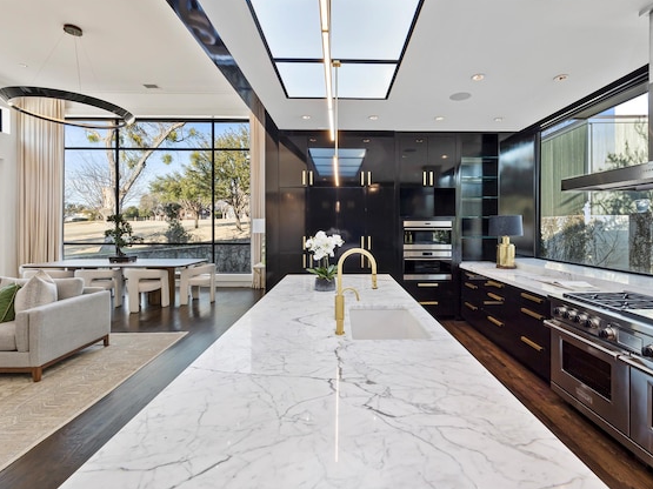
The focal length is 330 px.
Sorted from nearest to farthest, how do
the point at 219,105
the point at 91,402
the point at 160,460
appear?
the point at 160,460 < the point at 91,402 < the point at 219,105

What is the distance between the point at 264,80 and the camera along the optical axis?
297 cm

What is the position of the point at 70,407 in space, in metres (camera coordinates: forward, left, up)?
(2.45, 1.82, -1.16)

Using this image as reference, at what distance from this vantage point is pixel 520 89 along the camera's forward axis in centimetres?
299

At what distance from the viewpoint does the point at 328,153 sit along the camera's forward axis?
4.66m

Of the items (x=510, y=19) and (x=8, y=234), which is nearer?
(x=510, y=19)

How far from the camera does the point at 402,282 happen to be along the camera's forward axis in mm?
4583

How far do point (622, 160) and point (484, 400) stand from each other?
3.21m

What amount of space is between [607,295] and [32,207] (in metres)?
8.86

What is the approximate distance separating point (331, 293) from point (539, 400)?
1766 millimetres

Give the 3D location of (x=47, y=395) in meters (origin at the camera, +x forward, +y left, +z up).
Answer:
(2.62, 2.11, -1.15)

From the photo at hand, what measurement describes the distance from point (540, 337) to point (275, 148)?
154 inches

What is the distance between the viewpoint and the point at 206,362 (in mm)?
1184

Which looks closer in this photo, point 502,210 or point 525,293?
point 525,293

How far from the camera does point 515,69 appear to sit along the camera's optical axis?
8.56 ft

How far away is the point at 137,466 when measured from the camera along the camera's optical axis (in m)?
0.65

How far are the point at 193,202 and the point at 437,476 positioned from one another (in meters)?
7.43

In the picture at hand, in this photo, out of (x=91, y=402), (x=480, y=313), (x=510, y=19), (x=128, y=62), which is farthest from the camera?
(x=128, y=62)

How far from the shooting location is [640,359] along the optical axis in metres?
1.61

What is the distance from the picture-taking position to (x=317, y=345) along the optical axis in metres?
1.33

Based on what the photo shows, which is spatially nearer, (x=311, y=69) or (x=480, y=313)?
(x=311, y=69)

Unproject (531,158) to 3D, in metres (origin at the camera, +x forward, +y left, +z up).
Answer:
(4.13, -2.71, 1.14)

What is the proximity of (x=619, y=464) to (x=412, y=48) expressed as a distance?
291 centimetres
